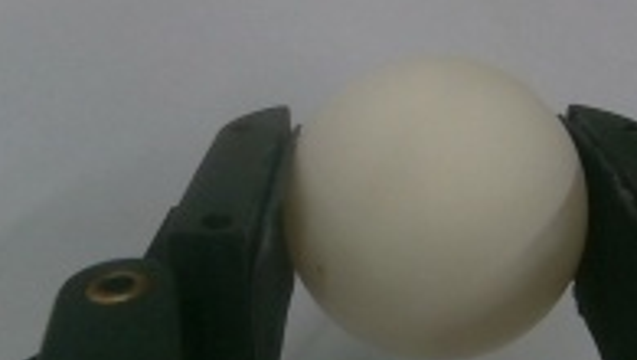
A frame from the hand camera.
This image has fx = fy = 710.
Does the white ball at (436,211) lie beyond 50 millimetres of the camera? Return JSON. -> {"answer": true}
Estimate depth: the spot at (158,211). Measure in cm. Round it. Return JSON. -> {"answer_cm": 15}
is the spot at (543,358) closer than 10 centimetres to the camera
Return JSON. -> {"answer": false}
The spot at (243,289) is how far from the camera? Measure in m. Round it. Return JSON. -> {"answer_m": 0.07}
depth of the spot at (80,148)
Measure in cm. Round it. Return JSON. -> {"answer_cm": 16}
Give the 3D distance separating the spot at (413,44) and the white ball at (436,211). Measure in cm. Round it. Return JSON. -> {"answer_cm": 12}
